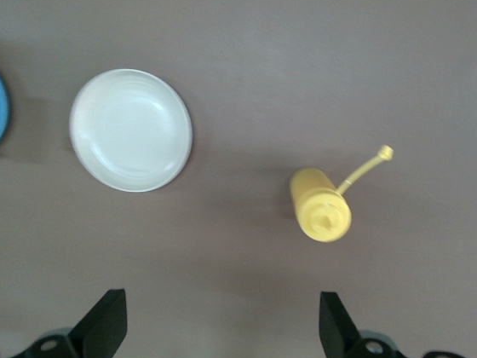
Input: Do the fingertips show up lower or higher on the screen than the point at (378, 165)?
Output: lower
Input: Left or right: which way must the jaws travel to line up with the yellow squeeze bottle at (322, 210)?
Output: right
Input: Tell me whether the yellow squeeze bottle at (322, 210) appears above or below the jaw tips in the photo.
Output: above
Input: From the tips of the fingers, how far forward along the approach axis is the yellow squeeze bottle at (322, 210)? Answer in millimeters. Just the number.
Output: 233
